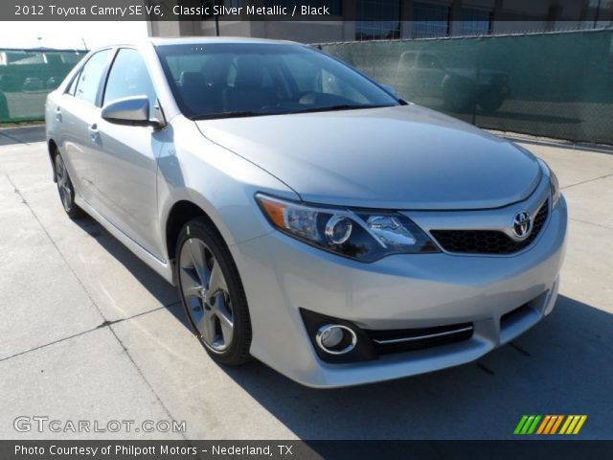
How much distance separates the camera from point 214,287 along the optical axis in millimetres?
2213

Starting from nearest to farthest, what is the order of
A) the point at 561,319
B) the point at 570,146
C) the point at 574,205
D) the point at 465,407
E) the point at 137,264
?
1. the point at 465,407
2. the point at 561,319
3. the point at 137,264
4. the point at 574,205
5. the point at 570,146

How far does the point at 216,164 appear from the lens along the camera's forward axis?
2051 millimetres

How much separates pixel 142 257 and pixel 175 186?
2.70 ft

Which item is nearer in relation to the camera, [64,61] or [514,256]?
[514,256]

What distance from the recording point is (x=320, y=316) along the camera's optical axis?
1756 millimetres

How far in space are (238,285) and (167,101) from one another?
1.17 metres

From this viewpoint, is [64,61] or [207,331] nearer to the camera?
[207,331]

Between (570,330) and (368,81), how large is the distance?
2.11 meters

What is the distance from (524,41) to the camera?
25.3 ft

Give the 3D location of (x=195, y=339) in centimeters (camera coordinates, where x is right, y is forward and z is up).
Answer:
(-61, 262, -60)

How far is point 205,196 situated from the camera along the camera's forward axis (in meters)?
2.04

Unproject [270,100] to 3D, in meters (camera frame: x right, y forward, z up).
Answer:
(-0.22, 2.88, 0.78)

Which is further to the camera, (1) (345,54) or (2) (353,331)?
(1) (345,54)

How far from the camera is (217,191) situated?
1990 millimetres

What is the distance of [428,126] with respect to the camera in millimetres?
2617

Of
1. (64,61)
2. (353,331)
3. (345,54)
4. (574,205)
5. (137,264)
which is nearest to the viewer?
(353,331)

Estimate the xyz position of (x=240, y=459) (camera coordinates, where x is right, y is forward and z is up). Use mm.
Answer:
(-258, 1877, -903)

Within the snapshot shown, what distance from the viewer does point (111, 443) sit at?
1.97 metres

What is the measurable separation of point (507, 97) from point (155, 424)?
7.91 metres

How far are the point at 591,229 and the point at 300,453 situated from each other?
335cm

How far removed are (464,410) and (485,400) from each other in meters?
0.13

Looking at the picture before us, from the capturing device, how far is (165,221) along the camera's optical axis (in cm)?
246
